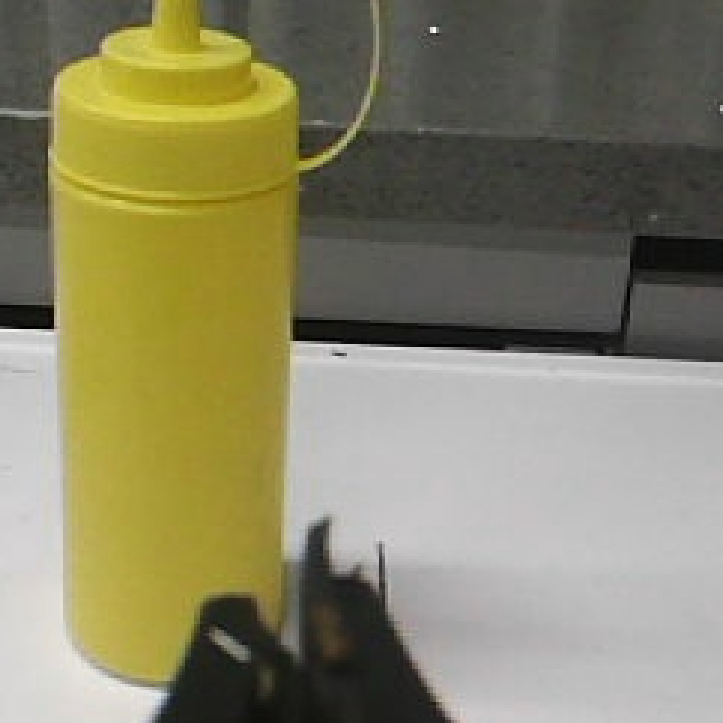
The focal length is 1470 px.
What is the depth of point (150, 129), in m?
0.337
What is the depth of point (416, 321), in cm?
61.0
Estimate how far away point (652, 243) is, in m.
0.588
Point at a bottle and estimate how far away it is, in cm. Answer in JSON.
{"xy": [171, 138], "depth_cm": 33.8}
